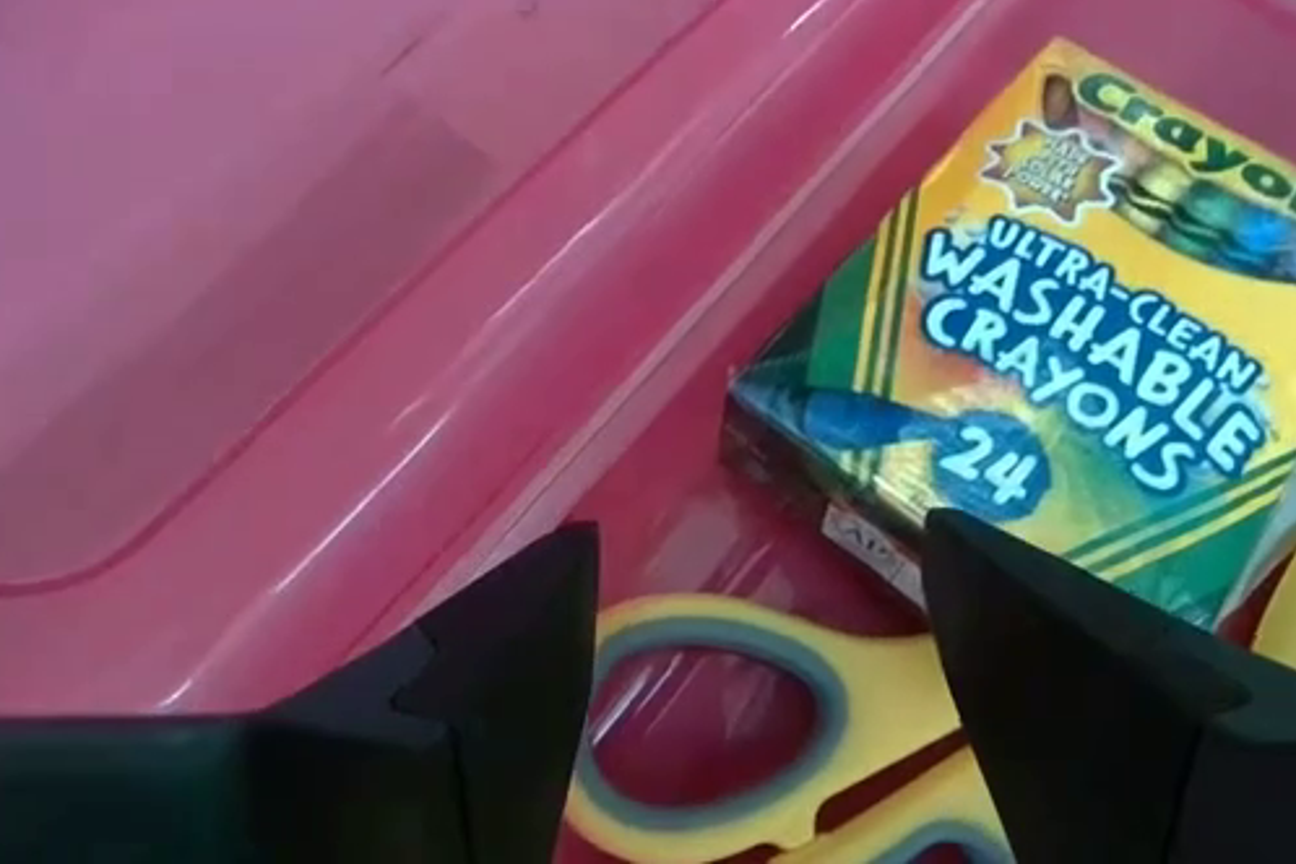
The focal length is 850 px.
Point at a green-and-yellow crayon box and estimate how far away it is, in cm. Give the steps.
Pixel: (1068, 360)
Endpoints: (870, 242), (1283, 480)
Size in the image = √((1283 − 870)² + (480 − 242)²) = 477 px
Actual size ≈ 6.9 cm
Distance from the camera = focal length × actual size / size in the image = 850 × 6.9 / 477 = 12.3 cm
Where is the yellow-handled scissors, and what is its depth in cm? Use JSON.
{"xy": [870, 677], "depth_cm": 13.1}
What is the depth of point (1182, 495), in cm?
11.9
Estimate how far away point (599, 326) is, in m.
0.160
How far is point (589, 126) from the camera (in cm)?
17.5
